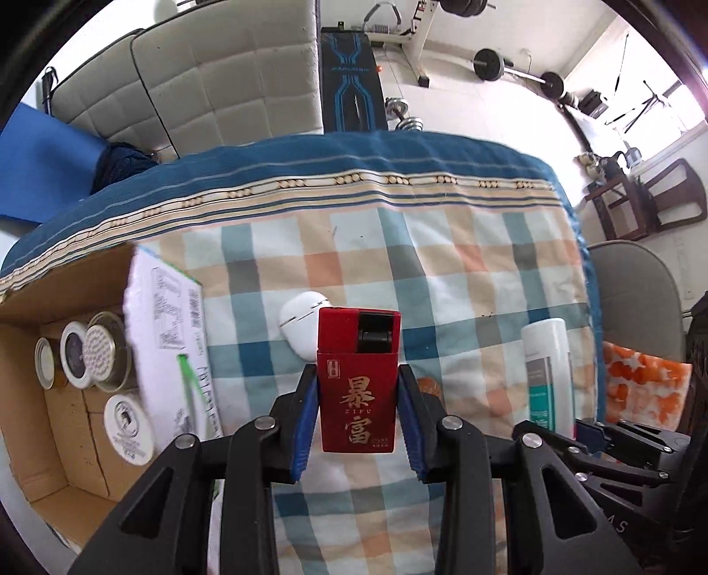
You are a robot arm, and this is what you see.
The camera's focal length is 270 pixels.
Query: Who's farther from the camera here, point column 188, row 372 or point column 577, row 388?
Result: point column 577, row 388
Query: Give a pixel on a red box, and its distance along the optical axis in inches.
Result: column 357, row 380, 4.3 in
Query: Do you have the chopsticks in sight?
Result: no
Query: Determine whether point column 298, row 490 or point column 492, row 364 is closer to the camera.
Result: point column 298, row 490
